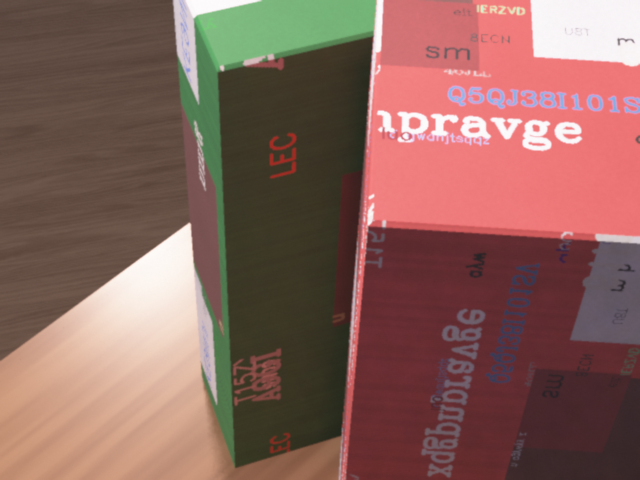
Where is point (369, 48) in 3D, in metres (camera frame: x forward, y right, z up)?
(0.303, 0.011, 0.043)

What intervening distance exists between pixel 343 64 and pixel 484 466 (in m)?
0.09

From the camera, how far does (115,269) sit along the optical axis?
6.650ft

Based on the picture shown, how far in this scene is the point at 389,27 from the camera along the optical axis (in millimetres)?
257

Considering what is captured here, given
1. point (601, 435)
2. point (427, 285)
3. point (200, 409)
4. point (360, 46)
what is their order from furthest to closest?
point (200, 409) > point (360, 46) > point (601, 435) > point (427, 285)

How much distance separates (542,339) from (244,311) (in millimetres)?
130

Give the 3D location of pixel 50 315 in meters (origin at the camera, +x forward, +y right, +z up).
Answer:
(1.972, -0.392, -0.110)

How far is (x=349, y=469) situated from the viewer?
0.29 metres

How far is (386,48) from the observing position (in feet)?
0.83

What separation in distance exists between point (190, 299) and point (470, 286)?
9.58 inches

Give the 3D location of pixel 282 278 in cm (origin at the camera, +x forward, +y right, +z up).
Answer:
(36.0, -1.0, -1.0)

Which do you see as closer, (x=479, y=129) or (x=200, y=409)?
(x=479, y=129)

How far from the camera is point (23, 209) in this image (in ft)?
6.87

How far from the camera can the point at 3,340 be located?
1943mm

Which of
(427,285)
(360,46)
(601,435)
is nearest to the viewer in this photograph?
(427,285)

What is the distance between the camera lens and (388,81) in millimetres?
248

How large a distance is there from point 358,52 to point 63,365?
196 mm

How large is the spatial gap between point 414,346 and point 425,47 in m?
0.06

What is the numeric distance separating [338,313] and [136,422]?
0.10 meters

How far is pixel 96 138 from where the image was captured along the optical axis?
2.19 metres

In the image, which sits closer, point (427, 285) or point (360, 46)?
point (427, 285)

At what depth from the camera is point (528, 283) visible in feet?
0.78

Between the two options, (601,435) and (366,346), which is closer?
(366,346)
